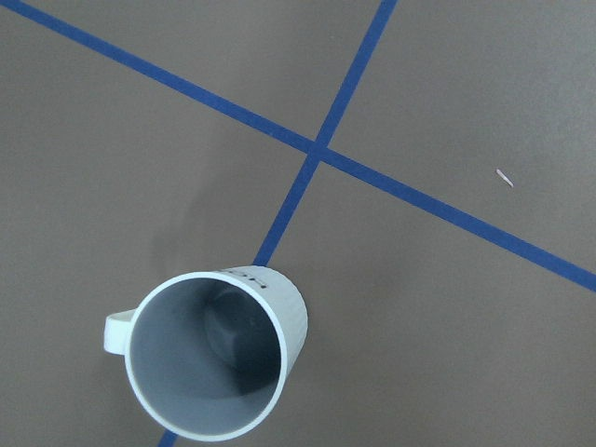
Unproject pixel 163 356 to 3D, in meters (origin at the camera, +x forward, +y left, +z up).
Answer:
(0.246, 0.077, -0.076)

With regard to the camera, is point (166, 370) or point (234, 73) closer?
point (166, 370)

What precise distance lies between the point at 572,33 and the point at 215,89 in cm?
24.1

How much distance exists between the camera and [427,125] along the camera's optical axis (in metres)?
0.288

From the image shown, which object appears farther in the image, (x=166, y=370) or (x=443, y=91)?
(x=443, y=91)

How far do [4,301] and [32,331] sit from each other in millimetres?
34

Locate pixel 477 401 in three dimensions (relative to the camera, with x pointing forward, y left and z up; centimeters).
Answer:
(27.7, -11.5, -11.6)

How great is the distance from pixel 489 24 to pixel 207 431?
11.76 inches

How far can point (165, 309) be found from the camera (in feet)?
0.793

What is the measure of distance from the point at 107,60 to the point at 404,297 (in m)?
0.280

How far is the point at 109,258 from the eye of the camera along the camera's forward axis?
322 millimetres

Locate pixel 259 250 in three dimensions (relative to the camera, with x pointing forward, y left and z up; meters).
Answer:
(0.304, 0.028, -0.020)

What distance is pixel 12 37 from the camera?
1.124 feet

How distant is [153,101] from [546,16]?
0.276 meters

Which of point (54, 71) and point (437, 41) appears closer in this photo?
point (437, 41)

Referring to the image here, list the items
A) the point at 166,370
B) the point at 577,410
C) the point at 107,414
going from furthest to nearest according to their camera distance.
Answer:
the point at 107,414
the point at 577,410
the point at 166,370

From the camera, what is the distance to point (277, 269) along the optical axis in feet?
0.989

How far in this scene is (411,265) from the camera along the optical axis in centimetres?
28.7

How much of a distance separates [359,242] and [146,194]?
0.160m

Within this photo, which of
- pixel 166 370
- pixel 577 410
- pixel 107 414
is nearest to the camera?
pixel 166 370

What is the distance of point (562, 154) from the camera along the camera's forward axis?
0.898 feet

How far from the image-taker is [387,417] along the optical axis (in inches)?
11.24

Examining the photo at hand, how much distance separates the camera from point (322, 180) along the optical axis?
11.74 inches
